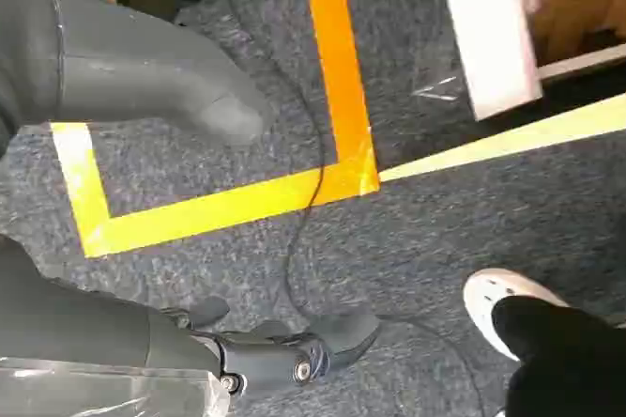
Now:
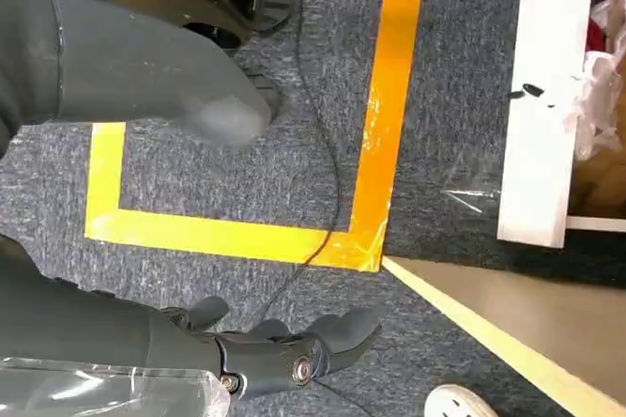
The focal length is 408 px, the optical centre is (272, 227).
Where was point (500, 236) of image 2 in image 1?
[479, 116]
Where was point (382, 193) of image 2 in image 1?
[358, 114]
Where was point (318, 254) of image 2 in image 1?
[318, 192]
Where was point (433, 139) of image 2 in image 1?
[387, 48]
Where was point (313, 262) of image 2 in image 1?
[315, 202]
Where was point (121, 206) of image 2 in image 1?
[112, 214]
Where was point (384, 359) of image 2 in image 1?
[412, 269]
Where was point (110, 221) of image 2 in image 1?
[104, 231]
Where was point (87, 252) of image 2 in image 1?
[94, 271]
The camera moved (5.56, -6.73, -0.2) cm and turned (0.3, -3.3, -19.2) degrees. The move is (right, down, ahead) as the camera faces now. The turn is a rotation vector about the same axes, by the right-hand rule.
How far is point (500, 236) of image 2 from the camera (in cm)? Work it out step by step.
In image 1: (479, 116)
Lens distortion: small
With the camera's turn undone = (479, 116) rotated by (-0.3, 3.3, 19.2) degrees = (535, 195)
Shift in y = 195 - 236 = -41 px
Pixels from centre = 195 - 227 = -32 px
Depth = (focal length * move down - pixels from centre * move ahead) / shift = (408 * (-6.73) - (-32) * (-0.2)) / (-41) = (-2745.84 - 6.4) / (-41) = -2752.24 / (-41) = 67.1 cm
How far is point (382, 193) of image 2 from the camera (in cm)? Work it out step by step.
In image 1: (358, 114)
Lens distortion: small
With the camera's turn undone = (358, 114) rotated by (-0.3, 3.3, 19.2) degrees = (415, 153)
Shift in y = 153 - 193 = -40 px
Pixels from centre = 153 - 227 = -74 px
Depth = (focal length * move down - pixels from centre * move ahead) / shift = (408 * (-6.73) - (-74) * (-0.2)) / (-40) = (-2745.84 - 14.8) / (-40) = -2760.64 / (-40) = 69.0 cm
